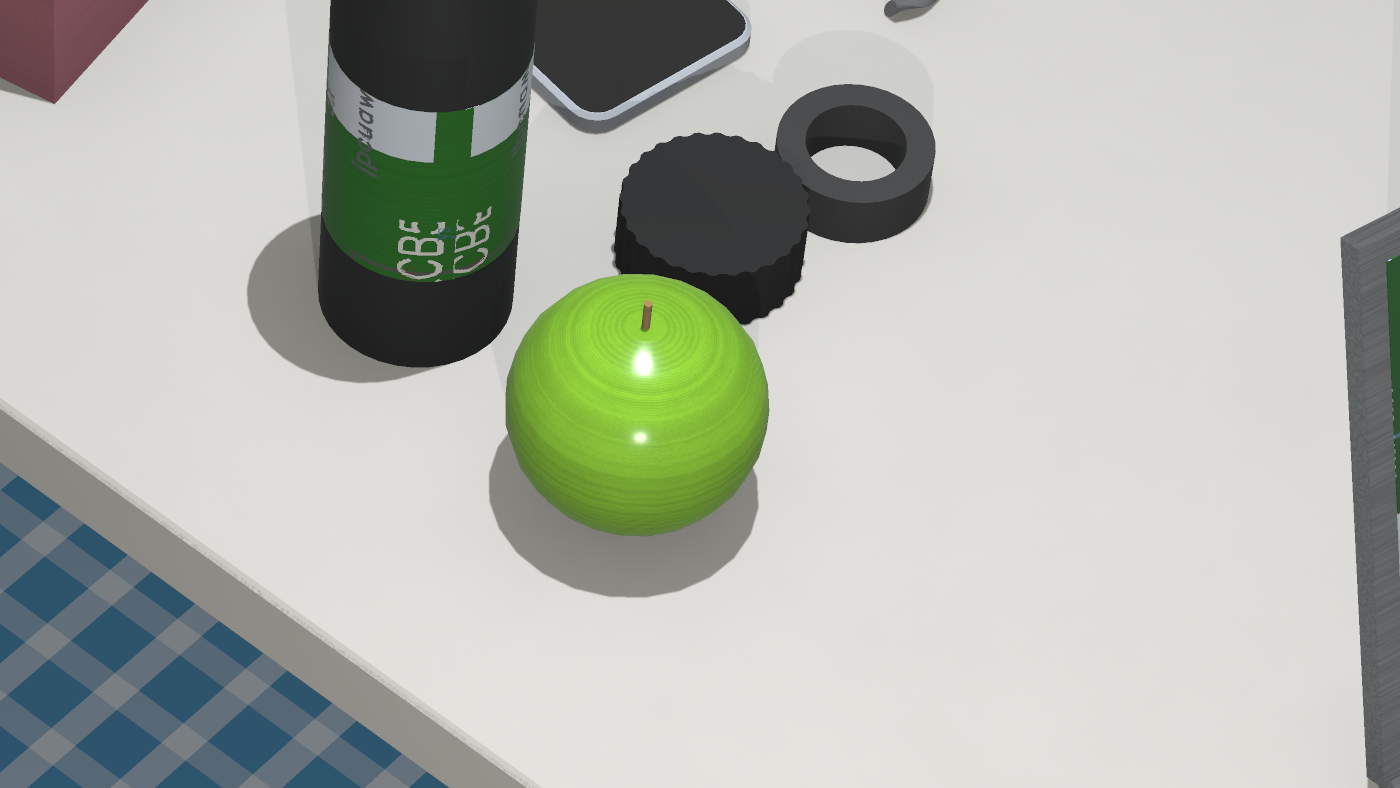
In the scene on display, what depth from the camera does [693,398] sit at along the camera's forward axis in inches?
65.69

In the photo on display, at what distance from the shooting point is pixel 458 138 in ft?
5.494

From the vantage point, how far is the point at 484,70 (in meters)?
1.656

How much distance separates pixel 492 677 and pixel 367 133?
0.162m

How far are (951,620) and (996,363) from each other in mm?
102

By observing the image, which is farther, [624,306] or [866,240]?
[866,240]

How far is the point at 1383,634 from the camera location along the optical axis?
1635mm

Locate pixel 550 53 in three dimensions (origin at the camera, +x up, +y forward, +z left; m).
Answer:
(0.108, 1.828, 0.047)

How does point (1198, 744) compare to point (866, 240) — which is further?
point (866, 240)

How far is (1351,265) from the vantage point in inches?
61.61

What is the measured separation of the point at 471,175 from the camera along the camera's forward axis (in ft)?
5.544

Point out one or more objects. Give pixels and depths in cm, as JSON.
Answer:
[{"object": "cap", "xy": [715, 221], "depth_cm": 176.7}]

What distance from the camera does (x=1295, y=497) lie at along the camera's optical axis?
174.7cm

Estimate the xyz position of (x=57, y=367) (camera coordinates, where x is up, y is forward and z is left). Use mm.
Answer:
(8, 1741, 194)

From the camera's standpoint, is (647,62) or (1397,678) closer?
(1397,678)

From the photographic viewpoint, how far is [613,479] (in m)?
1.672

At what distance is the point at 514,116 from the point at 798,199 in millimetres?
125

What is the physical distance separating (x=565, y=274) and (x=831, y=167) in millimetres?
97
